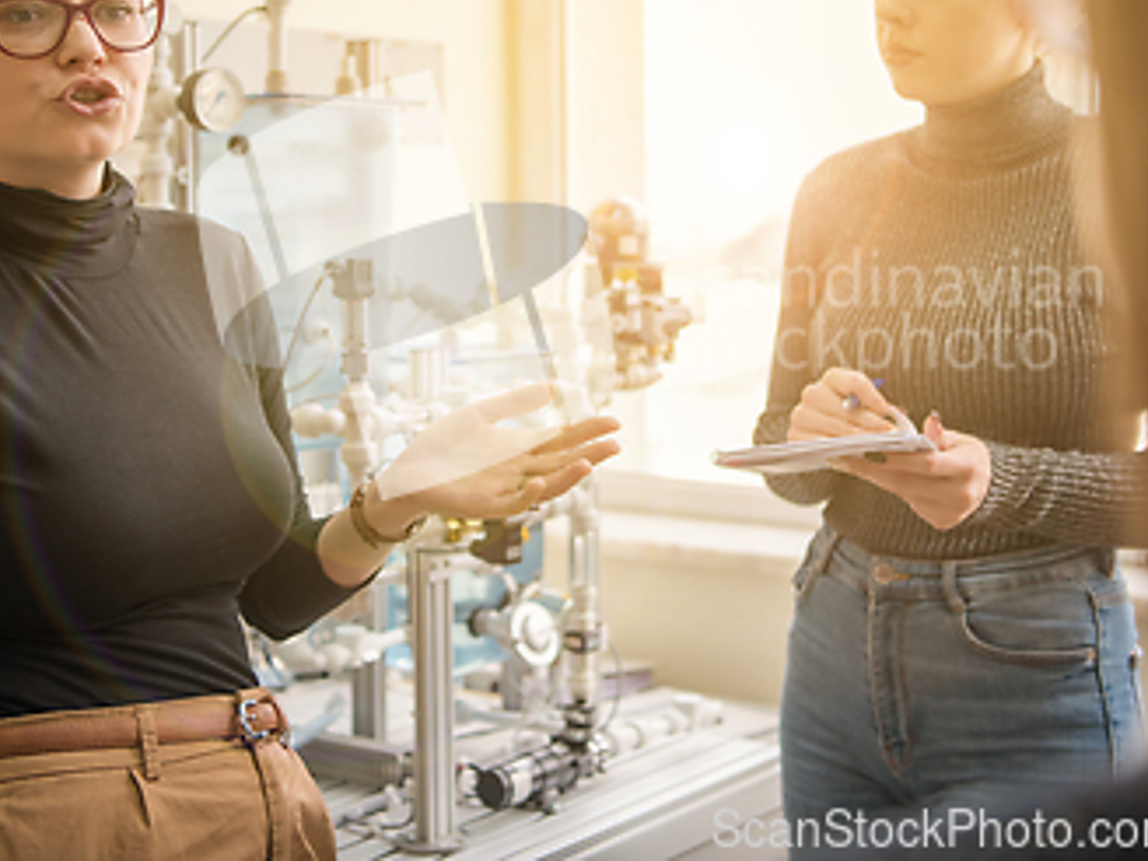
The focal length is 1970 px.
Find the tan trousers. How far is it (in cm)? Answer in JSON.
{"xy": [113, 806], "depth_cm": 148.0}
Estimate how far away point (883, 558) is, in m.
1.73
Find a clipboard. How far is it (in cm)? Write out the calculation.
Location: (824, 449)
Edges: (715, 463), (929, 439)
Size in pixels = √((929 - 715)² + (463 - 439)²) = 215 px
Physical size ≈ 17.4 cm
Depth = focal length · physical size / size in pixels = 1970 · 17.4 / 215 = 159.4 cm
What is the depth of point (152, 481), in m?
1.54
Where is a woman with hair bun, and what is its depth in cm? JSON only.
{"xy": [978, 351], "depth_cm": 172.0}
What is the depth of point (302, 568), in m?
1.69
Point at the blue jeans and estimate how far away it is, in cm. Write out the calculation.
Location: (950, 684)
Edges: (782, 733), (1135, 635)
Size in pixels = √((1135 - 782)² + (733 - 635)²) = 366 px
Physical size ≈ 31.3 cm
Depth = focal length · physical size / size in pixels = 1970 · 31.3 / 366 = 168.5 cm
